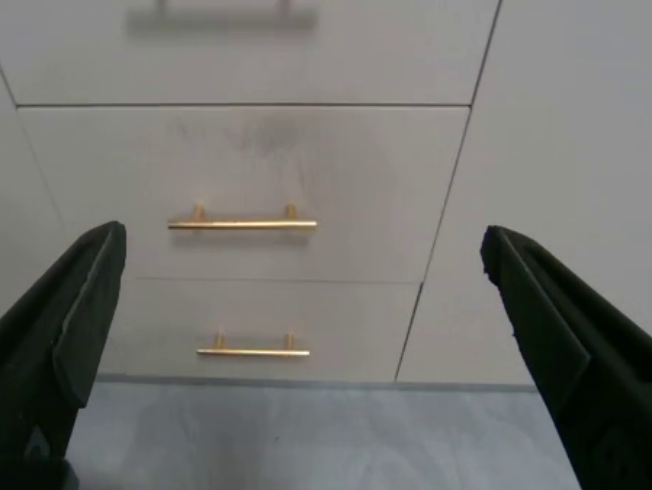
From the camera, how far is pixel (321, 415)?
75.7 cm
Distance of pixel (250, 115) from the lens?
40.3 cm
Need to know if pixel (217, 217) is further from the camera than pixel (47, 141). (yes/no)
Yes
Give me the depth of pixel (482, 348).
71.3 cm
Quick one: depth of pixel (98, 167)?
42.9 cm
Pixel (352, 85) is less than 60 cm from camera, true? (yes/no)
Yes
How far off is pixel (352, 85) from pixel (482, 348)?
47.3 cm
